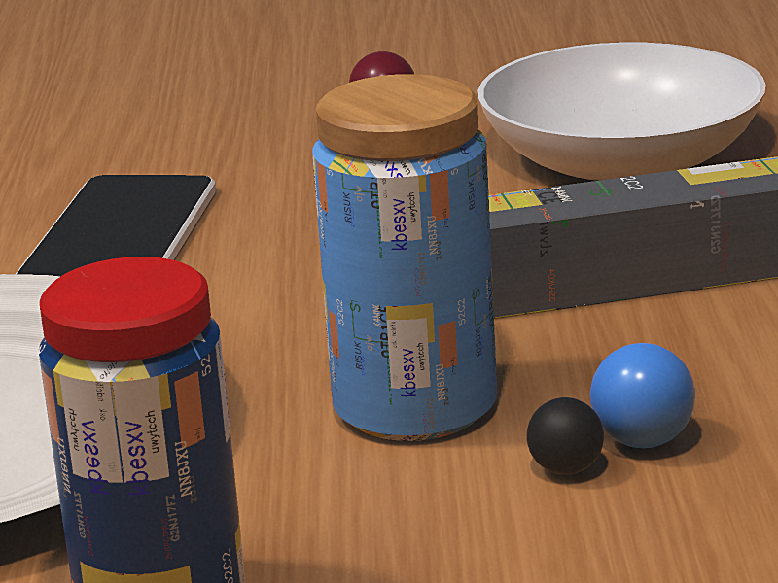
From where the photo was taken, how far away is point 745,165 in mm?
1023

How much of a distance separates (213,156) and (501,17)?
0.290 m

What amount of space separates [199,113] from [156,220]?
0.186m

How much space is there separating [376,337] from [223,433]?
0.132 m

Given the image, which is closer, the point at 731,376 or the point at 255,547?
the point at 255,547

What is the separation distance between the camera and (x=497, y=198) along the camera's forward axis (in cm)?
100.4

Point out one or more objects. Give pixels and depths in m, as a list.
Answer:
- jar (406, 256): 0.848 m

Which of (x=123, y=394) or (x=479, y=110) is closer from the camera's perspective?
(x=123, y=394)

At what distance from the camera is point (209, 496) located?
0.747 m

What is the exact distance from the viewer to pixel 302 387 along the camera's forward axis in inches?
37.04

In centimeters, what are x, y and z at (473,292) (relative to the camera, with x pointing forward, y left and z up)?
(86.8, -3.4, -0.1)

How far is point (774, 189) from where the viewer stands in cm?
99.5

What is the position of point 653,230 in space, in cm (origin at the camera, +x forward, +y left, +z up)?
(99.0, -12.3, 2.8)

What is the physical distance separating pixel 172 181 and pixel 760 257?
0.332m

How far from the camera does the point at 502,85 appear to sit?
118.9 centimetres

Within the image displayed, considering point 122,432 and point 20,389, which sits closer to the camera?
point 122,432

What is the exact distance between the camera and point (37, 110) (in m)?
1.301

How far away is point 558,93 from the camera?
3.977 ft
